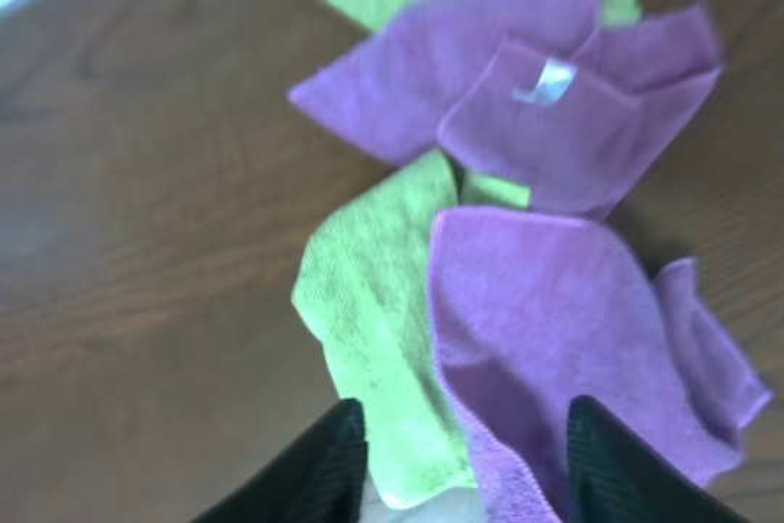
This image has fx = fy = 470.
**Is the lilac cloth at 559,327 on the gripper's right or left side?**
Right

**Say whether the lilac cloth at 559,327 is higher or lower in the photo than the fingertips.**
Higher

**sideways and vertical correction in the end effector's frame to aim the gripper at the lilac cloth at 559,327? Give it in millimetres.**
Right: 54 millimetres; down: 72 millimetres

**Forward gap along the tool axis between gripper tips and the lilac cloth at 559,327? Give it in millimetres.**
151 millimetres

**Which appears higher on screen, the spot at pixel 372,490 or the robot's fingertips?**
The robot's fingertips

